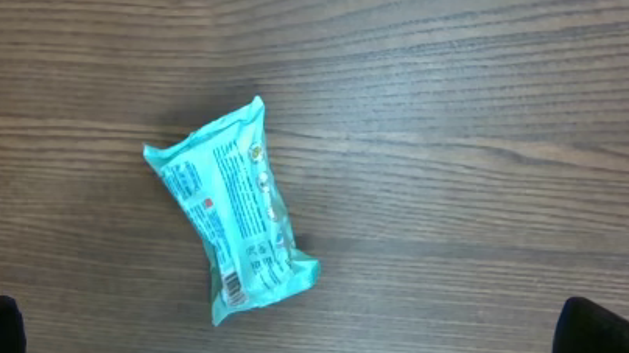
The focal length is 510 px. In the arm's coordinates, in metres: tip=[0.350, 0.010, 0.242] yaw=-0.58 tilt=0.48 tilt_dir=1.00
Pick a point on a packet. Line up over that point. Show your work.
Packet: at (212, 170)
Where the gripper would land: (280, 209)
Offset right in the picture ≈ -0.042 m
Offset up in the picture ≈ 0.024 m
Picture right, in the arm's axes = (cos(yaw), sin(yaw)) = (cos(-0.58), sin(-0.58)) = (0.836, -0.548)
Picture up, in the arm's axes = (-sin(yaw), cos(yaw)) = (0.548, 0.836)
Move = offset right * picture right + offset up * picture up = -0.042 * (0.836, -0.548) + 0.024 * (0.548, 0.836) = (-0.022, 0.043) m
Target = tip + move = (0.350, 0.010) + (-0.022, 0.043) = (0.328, 0.053) m
Distance to move = sqrt((-0.022)^2 + 0.043^2) = 0.048 m
Lined up to begin with (within 0.02 m)? 0.048 >= 0.02, so no
